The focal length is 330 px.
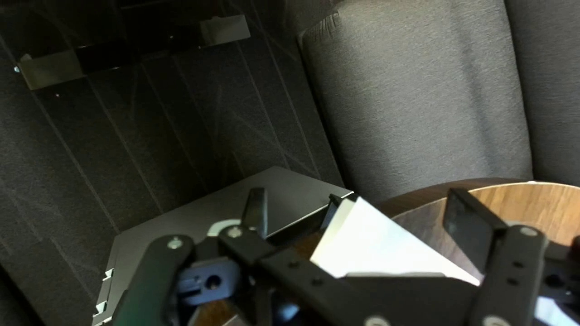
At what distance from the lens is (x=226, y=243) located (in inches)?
4.28

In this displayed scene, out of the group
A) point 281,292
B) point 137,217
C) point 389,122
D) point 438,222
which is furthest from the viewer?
point 137,217

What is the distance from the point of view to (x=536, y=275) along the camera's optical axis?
0.286 feet

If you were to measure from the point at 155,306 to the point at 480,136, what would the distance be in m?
1.174

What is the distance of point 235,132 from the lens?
1.110 metres

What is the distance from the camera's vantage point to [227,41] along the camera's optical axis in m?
1.060

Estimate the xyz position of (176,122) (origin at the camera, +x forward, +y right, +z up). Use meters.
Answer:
(1.036, -0.360, 0.132)

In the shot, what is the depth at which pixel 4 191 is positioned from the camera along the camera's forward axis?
0.895 metres

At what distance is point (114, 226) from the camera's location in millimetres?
1011

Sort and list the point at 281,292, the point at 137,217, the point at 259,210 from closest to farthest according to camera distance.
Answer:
the point at 281,292 → the point at 259,210 → the point at 137,217

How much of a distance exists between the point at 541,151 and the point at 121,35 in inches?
55.89

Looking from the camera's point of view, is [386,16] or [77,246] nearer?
[386,16]

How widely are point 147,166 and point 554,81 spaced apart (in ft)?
4.224

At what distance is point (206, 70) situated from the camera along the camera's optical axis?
1048 millimetres

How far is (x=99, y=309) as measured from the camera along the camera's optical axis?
59.5cm

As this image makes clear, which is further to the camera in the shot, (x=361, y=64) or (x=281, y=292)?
(x=361, y=64)

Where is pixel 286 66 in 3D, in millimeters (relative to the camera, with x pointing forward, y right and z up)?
(1148, -21, 338)

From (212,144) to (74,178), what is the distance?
0.403 meters

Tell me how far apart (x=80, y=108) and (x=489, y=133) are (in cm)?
124.3

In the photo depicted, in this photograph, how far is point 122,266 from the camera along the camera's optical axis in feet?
2.449

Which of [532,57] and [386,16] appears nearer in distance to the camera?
[386,16]

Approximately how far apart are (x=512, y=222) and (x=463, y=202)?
11.4 cm

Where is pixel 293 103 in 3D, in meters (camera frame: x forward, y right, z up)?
(1.173, 0.003, 0.217)
